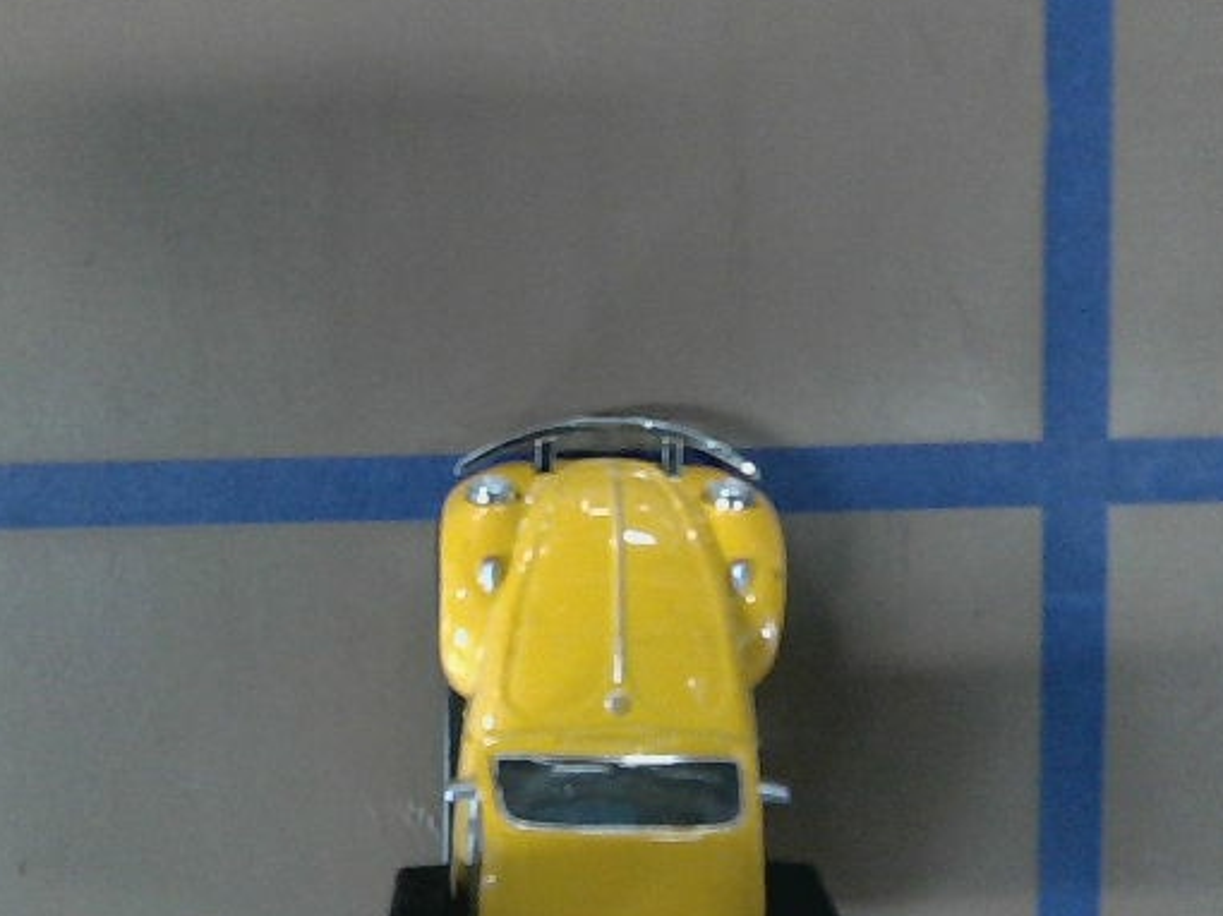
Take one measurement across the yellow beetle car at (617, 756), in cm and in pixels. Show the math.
Actual span ≈ 3.8 cm
Edge pixels: (454, 756), (756, 756)
Apparent span = 756 − 454 = 302 px
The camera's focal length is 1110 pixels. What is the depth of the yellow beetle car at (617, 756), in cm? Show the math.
Distance = focal length × actual span / apparent span = 1110 × 3.8 / 302 = 14.0 cm
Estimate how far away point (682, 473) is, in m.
0.157
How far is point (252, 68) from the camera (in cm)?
16.6
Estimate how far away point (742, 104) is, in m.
0.166
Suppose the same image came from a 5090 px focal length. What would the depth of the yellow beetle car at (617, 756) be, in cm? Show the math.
Distance = focal length × actual span / apparent span = 5090 × 3.8 / 302 = 64.0 cm
